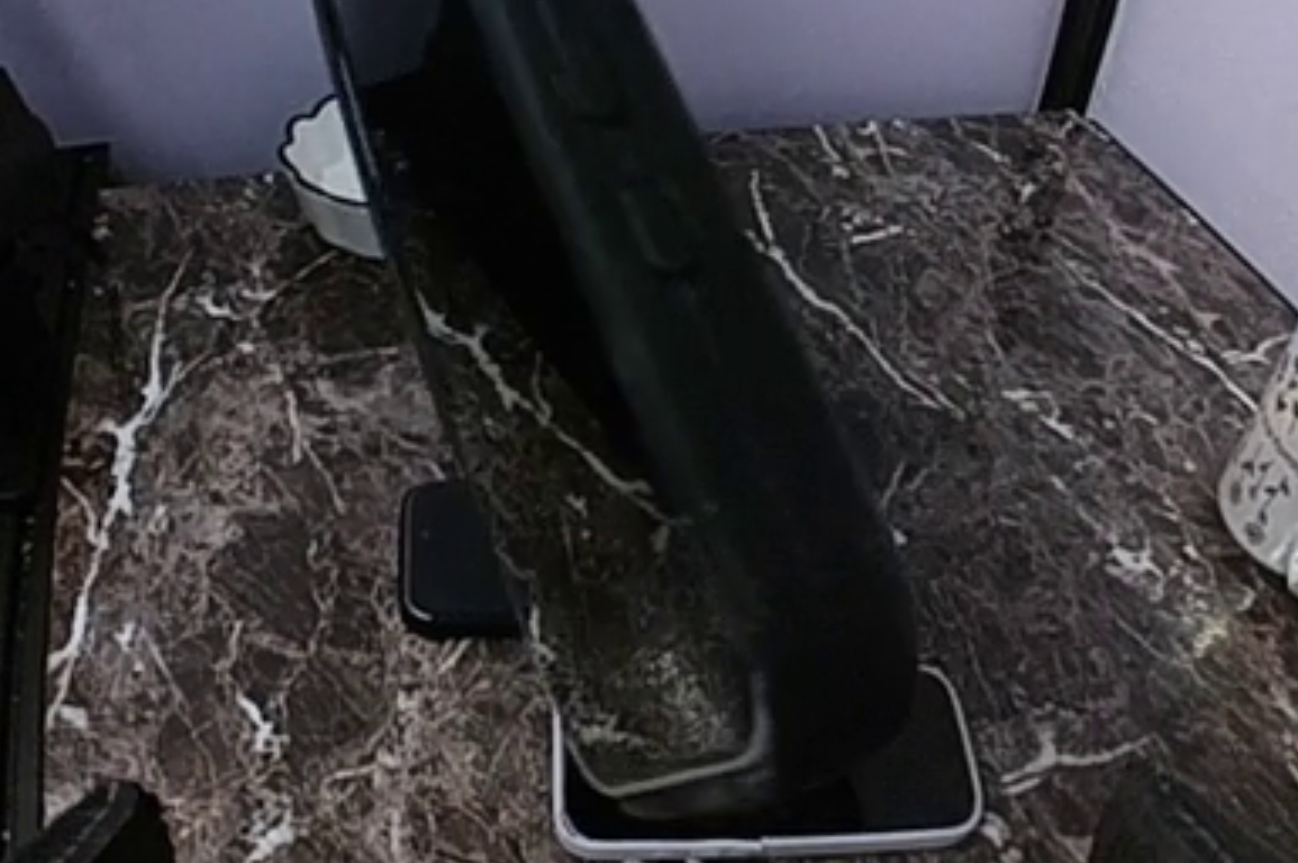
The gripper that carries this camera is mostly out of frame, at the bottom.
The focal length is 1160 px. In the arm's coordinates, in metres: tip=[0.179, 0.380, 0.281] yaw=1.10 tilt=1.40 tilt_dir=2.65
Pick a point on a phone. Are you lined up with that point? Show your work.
Phone: pixel (911, 793)
Going straight down, the gripper lands at: (639, 858)
Offset right in the picture ≈ 0.125 m
Offset up in the picture ≈ 0.151 m
Picture right, in the arm's axes = (cos(yaw), sin(yaw)) = (cos(1.10), sin(1.10)) = (0.454, 0.891)
Picture up, in the arm's axes = (-sin(yaw), cos(yaw)) = (-0.891, 0.454)
Move = offset right × picture right + offset up × picture up = 0.125 × (0.454, 0.891) + 0.151 × (-0.891, 0.454) = (-0.078, 0.180) m
New position = tip + move = (0.179, 0.380) + (-0.078, 0.180) = (0.101, 0.560) m
Distance to move = √((-0.078)² + 0.180²) = 0.196 m
Lined up (within 0.02 m)? 0.196 ≥ 0.02, so no
